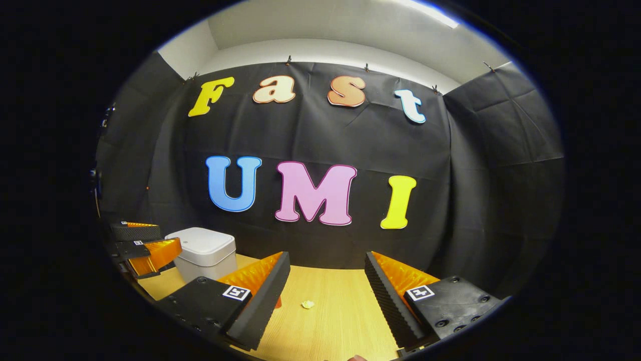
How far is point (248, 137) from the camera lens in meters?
0.715

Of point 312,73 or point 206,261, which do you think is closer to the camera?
point 206,261

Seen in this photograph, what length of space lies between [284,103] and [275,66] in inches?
14.75

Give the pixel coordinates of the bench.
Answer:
[335,326]

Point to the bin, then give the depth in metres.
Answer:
[207, 253], 0.307 metres

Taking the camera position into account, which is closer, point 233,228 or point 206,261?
point 206,261

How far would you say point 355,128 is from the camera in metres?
0.739

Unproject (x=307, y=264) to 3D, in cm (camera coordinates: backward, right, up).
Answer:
(-73.5, -7.6, -47.1)

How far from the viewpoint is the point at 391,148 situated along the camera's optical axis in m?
0.731

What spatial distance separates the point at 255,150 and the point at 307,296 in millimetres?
779

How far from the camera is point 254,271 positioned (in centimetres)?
10.1

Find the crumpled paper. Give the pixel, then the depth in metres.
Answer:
[308,304], 0.444 metres

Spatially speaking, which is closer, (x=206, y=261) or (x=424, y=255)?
(x=206, y=261)

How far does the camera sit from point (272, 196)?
0.720 metres

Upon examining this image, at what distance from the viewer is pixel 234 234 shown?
2.387 ft

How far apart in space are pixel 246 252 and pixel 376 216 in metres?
0.721

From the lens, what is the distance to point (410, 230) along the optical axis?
71.5 centimetres

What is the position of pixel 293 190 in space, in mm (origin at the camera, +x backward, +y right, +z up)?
(-708, -129, -28)

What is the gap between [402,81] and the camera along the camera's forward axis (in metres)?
0.777

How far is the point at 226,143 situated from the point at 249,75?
1.765 feet
